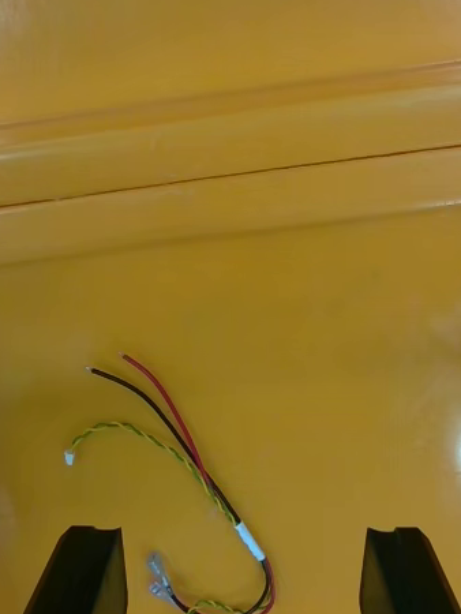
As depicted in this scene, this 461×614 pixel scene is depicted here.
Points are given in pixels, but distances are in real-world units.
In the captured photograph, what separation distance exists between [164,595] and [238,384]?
12.7 cm

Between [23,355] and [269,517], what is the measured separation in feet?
0.44

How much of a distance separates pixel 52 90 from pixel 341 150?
115 mm

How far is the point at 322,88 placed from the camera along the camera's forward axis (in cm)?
18.6

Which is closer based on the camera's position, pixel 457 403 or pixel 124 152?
pixel 124 152

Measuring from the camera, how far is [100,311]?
0.727 feet

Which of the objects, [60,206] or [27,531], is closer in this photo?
[60,206]

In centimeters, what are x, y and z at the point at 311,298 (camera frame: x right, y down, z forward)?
(3.3, -0.4, 21.7)

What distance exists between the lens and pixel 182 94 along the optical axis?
189mm

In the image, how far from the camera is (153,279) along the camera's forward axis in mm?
216

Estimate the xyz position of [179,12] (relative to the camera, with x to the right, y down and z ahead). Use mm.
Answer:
(-18, -100, 179)

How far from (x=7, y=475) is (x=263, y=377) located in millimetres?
129

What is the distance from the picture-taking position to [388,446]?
0.24 meters

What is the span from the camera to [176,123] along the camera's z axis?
133mm

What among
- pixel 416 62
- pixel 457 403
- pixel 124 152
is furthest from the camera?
pixel 457 403

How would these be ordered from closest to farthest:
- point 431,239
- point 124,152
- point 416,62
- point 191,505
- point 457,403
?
point 124,152 → point 416,62 → point 431,239 → point 457,403 → point 191,505

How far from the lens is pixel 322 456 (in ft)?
0.80

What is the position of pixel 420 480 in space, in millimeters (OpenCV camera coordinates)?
(88, 80, 248)

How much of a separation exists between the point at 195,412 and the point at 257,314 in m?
0.05

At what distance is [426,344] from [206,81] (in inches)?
5.36

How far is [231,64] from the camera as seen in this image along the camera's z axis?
0.18m

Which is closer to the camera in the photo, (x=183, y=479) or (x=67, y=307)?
(x=67, y=307)

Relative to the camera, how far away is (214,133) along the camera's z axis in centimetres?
13.3
